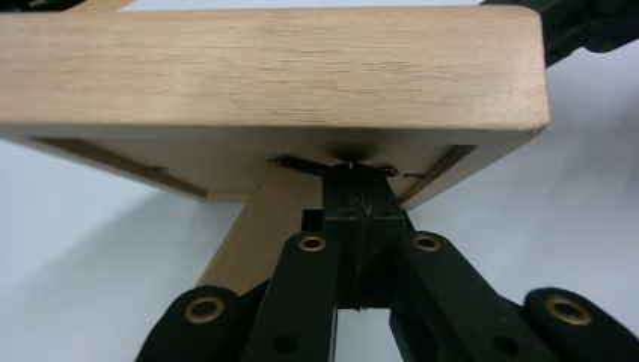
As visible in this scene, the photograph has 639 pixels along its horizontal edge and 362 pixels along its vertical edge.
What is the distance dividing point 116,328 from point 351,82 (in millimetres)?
158

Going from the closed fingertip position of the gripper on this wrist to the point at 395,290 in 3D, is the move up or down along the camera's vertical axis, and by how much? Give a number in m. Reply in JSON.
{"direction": "down", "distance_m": 0.023}

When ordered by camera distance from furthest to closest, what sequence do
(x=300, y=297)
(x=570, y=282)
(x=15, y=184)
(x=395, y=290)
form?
(x=15, y=184)
(x=570, y=282)
(x=395, y=290)
(x=300, y=297)

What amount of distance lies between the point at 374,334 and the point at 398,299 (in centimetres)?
8.0

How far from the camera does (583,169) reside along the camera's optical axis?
0.602 feet

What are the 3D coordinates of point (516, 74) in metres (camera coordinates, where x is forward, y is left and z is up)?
(0.068, -0.041, 0.022)

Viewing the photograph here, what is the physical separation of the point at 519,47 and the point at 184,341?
0.08m

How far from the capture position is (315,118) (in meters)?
0.06

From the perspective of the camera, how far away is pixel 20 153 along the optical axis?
0.21m

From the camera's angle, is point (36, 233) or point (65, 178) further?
point (65, 178)

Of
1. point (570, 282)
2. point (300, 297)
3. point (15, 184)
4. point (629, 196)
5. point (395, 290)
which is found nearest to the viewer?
point (300, 297)

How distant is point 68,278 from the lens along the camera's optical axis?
0.17 m

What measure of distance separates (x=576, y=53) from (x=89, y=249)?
34.6cm

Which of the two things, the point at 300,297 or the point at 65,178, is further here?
the point at 65,178

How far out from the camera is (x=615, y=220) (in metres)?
0.17

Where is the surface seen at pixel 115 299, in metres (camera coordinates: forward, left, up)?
(0.158, 0.099, -0.057)

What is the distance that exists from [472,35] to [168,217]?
171mm

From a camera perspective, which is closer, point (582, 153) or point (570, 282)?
point (570, 282)

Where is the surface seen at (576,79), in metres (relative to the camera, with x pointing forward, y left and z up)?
(0.224, -0.178, 0.071)

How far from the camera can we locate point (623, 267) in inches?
5.99

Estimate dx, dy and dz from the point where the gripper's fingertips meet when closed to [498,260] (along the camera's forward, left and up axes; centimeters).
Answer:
(4.6, -7.7, -3.6)

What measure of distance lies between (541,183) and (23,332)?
272 millimetres

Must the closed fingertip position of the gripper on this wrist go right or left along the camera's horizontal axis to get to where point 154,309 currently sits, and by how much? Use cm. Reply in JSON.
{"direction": "left", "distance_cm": 8.8}

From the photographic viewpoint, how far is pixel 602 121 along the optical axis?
7.96 inches

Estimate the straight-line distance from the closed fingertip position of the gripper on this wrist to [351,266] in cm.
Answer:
4.1

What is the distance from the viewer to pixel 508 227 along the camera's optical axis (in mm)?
167

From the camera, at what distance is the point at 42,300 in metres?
0.16
